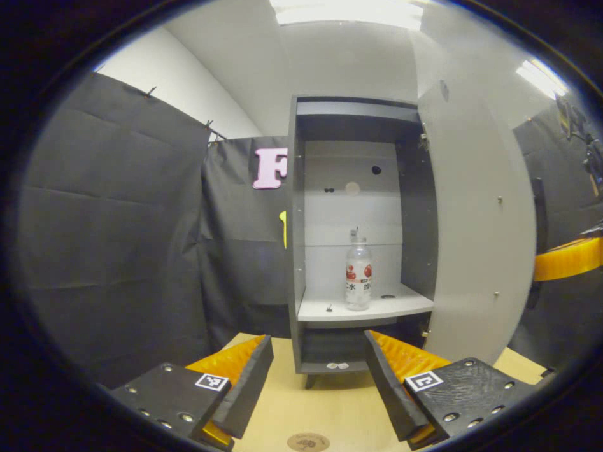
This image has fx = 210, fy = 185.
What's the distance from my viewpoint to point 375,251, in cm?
70.8 cm.
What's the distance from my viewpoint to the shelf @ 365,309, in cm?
45.6 cm.
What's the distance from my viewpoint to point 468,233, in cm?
30.2 cm.
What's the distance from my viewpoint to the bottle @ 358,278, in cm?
44.6 cm.
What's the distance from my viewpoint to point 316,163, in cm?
73.0 cm.
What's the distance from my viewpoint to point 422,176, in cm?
50.2 cm.
